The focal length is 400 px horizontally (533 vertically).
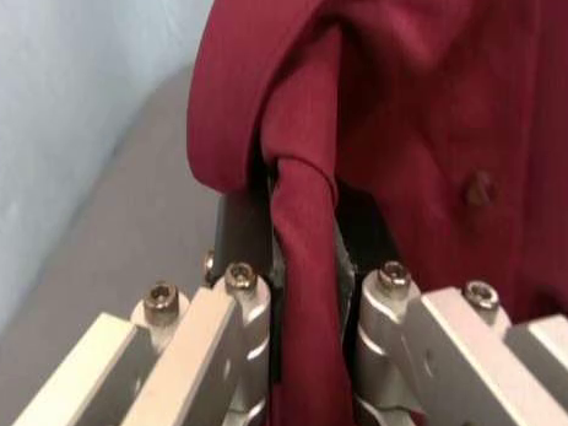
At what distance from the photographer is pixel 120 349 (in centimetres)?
7.7

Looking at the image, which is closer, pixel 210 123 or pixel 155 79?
pixel 210 123

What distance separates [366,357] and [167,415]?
0.054m

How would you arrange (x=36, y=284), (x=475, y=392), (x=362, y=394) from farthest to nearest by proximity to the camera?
(x=36, y=284) → (x=362, y=394) → (x=475, y=392)

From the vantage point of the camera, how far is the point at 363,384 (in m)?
0.103

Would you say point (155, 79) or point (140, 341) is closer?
point (140, 341)

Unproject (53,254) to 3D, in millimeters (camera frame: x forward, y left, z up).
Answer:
(489, 296, -40)

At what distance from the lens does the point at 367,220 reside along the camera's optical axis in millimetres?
117

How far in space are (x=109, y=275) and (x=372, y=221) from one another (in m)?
0.417

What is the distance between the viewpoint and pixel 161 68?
650 millimetres

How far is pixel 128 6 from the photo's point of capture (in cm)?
55.7

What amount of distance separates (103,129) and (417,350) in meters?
0.553

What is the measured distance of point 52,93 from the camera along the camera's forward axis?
17.95 inches

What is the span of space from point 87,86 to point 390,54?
0.486 m

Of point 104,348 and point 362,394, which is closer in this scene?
point 104,348

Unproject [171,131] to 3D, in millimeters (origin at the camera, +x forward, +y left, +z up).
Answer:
(560, 163, 88)

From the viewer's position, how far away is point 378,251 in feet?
0.355

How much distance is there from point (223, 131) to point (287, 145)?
0.028 meters

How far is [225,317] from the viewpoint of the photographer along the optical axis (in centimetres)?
8.1

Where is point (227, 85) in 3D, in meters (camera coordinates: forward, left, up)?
(0.123, 0.018, 0.030)

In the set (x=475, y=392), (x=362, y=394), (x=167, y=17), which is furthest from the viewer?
(x=167, y=17)

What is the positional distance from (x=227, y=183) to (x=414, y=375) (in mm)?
72

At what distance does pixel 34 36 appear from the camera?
42.2 centimetres
